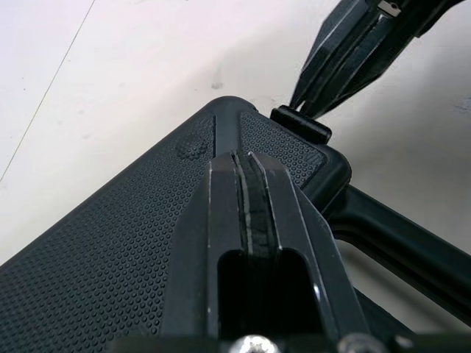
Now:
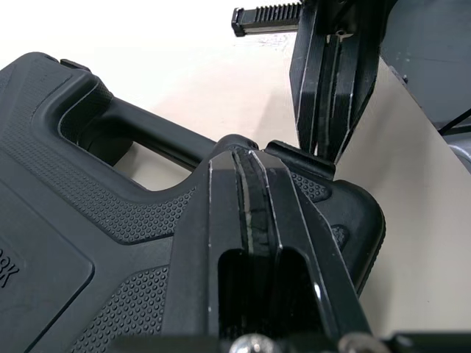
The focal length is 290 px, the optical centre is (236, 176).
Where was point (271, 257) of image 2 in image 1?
on the gripper
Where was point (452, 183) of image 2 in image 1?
out of view
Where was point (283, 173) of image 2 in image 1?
on the gripper
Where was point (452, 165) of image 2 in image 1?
out of view
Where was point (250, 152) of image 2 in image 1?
on the gripper
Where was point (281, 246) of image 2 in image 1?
on the gripper
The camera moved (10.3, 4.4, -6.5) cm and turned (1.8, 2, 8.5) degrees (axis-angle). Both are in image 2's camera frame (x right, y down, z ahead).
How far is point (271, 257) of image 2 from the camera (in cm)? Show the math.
Match in image 1: it moves with the camera, so can't triangulate
Depth ~ 5.8 cm
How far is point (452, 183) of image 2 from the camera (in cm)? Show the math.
Match in image 1: out of view, so can't triangulate
Depth ~ 15.7 cm
